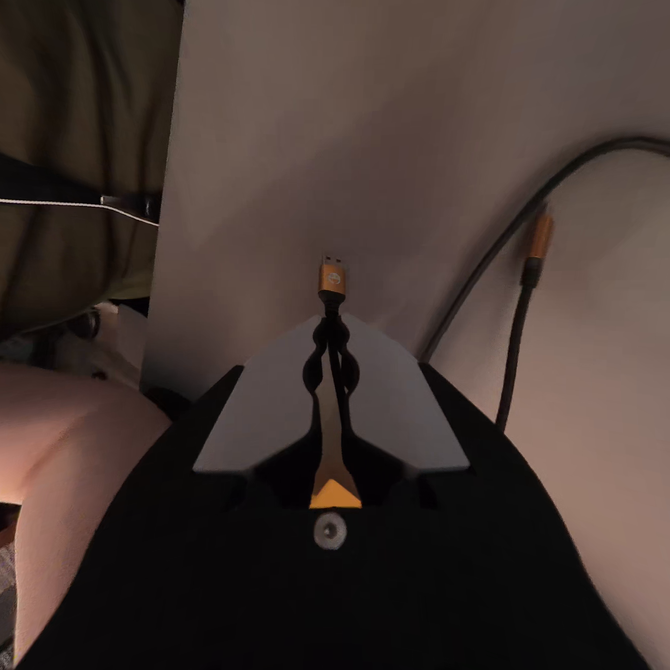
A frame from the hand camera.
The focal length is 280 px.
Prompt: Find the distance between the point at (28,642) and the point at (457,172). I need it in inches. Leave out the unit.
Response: 13.3

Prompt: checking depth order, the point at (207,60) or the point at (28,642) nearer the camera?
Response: point at (28,642)

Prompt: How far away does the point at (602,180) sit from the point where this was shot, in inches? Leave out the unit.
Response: 5.0

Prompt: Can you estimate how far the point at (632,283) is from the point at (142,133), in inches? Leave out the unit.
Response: 14.4

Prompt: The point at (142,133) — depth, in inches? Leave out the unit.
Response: 9.9

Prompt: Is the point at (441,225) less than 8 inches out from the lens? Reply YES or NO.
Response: YES.

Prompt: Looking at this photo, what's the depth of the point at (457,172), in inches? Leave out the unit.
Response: 5.9

